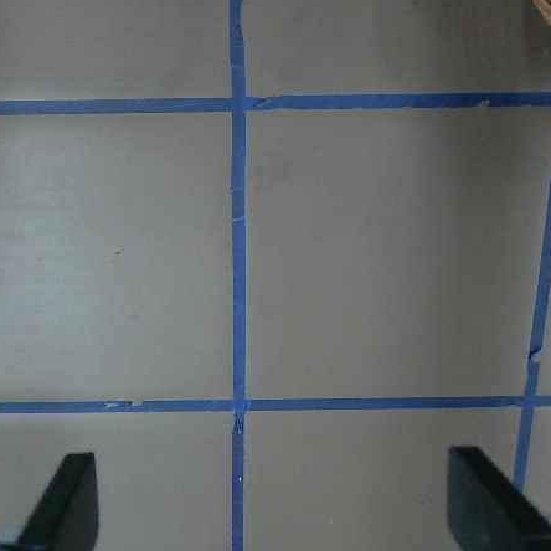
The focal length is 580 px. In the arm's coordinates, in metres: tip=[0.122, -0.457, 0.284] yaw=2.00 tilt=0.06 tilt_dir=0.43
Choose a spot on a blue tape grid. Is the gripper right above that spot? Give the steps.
Blue tape grid: at (237, 256)
Spot straight below the gripper: (242, 266)
Error right in the picture ≈ -0.003 m
Error up in the picture ≈ 0.008 m
Picture right, in the arm's axes = (cos(yaw), sin(yaw)) = (cos(2.00), sin(2.00)) = (-0.416, 0.909)
Picture up, in the arm's axes = (-sin(yaw), cos(yaw)) = (-0.909, -0.416)
Move = error right × picture right + error up × picture up = -0.003 × (-0.416, 0.909) + 0.008 × (-0.909, -0.416) = (-0.006, -0.006) m
New position = tip + move = (0.122, -0.457) + (-0.006, -0.006) = (0.116, -0.463) m
Distance to move = √((-0.006)² + (-0.006)²) = 0.008 m
Lined up (within 0.02 m)? 0.008 < 0.02, so yes
